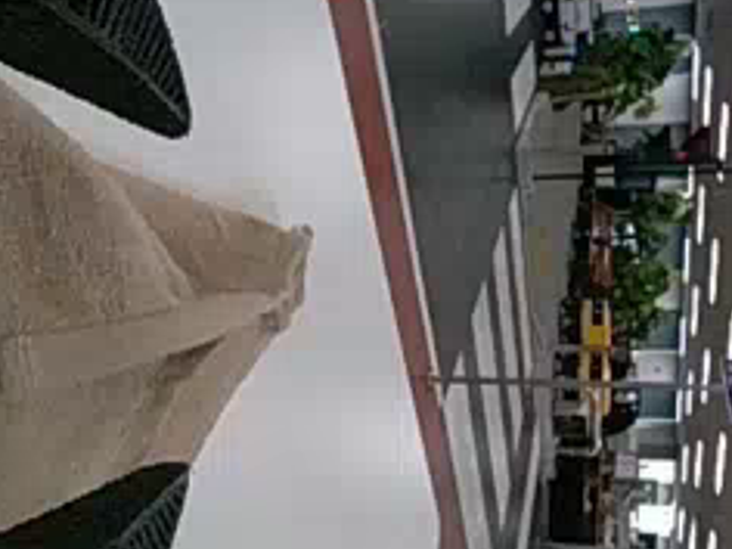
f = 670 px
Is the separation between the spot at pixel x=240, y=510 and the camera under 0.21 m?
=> No.
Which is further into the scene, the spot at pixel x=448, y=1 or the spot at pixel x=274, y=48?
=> The spot at pixel x=448, y=1.
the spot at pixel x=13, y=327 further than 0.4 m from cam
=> No.
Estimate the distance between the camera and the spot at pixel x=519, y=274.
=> About 6.467 m.
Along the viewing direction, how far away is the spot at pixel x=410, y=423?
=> About 0.752 m.
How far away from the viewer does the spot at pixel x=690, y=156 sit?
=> About 6.152 m.
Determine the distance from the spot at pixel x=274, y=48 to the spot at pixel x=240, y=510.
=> About 0.314 m.
